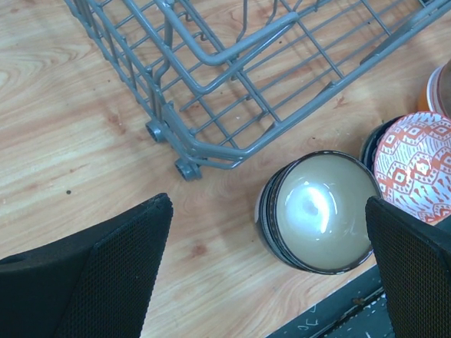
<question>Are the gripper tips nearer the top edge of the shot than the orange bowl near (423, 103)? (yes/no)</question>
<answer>no</answer>
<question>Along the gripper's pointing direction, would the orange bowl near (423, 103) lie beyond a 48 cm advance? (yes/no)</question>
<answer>no</answer>
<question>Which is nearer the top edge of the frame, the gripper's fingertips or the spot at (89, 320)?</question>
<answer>the gripper's fingertips</answer>
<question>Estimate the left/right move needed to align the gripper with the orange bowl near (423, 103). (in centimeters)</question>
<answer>right by 19.9</answer>
